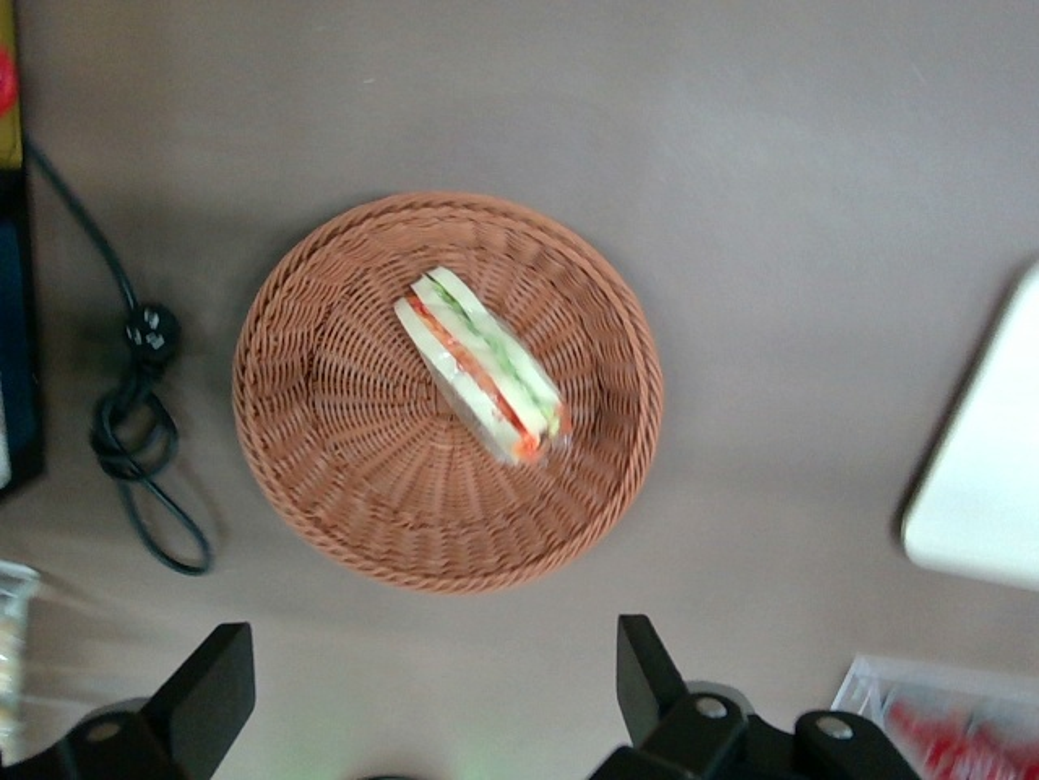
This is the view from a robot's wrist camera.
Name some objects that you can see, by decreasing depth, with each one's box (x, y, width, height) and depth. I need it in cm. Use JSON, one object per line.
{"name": "clear plastic package", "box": [833, 656, 206, 124], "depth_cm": 62.1}
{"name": "black power cable", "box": [26, 138, 187, 437], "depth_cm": 48.5}
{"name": "brown wicker basket", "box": [234, 192, 428, 401], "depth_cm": 47.8}
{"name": "black and yellow box", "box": [0, 0, 42, 497], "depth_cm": 44.2}
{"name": "wrapped sandwich", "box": [394, 268, 177, 195], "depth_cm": 38.6}

